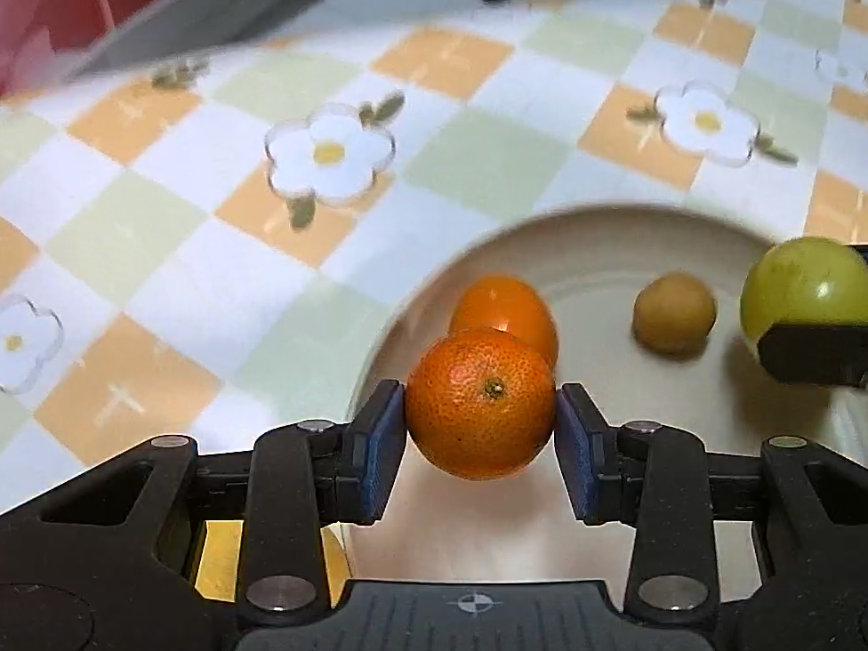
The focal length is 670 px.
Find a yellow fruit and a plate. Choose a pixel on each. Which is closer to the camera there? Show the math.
Yellow fruit: at (675, 311), depth ≈ 21.7 cm
Plate: at (443, 527), depth ≈ 18.9 cm
Depths: 18.9 < 21.7
Closer to the camera: plate
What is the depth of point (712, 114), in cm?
31.7
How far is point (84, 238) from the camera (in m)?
0.247
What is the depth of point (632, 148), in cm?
29.8
